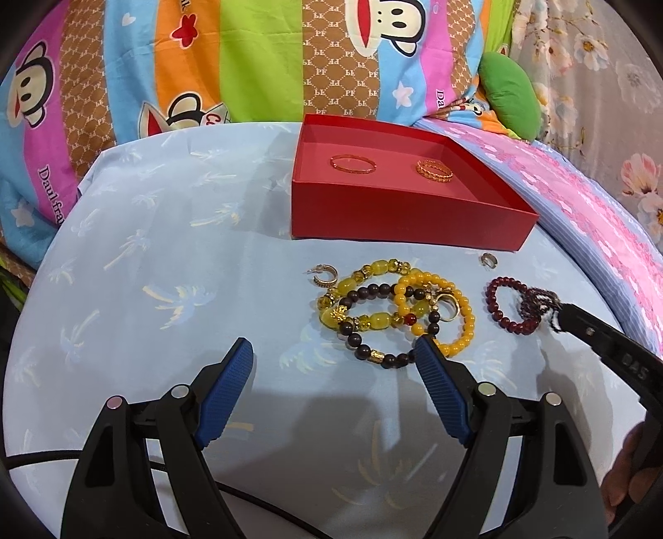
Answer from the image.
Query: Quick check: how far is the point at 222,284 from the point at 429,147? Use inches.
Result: The distance is about 15.0 inches.
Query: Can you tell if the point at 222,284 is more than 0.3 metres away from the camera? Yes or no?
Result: no
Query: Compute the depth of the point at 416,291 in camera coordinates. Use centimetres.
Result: Depth: 16.5 centimetres.
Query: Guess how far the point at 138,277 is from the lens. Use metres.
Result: I'd estimate 0.155 metres.
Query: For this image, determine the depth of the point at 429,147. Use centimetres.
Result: The point at 429,147 sits about 36.9 centimetres away.
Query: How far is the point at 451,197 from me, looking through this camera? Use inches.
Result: Roughly 6.9 inches from the viewpoint.
